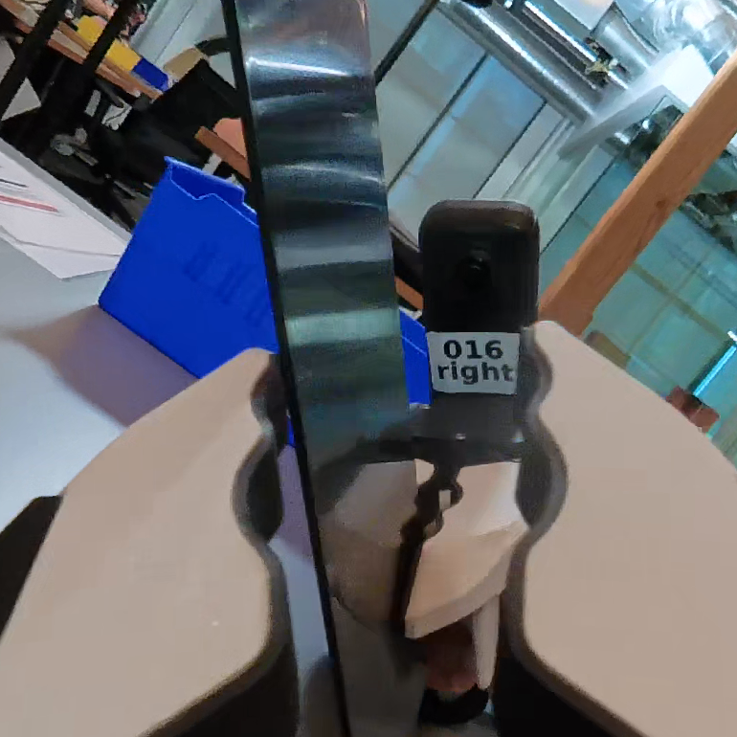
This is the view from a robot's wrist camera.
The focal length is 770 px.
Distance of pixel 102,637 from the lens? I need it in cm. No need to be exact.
It's 7 cm away.

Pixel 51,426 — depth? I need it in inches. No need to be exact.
Roughly 13 in.

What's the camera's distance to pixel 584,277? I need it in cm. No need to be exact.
About 296 cm from the camera.

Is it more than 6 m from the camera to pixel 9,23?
No

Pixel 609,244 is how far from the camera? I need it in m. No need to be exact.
It's 2.94 m away.

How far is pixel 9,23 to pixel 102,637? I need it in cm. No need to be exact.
Around 353 cm.

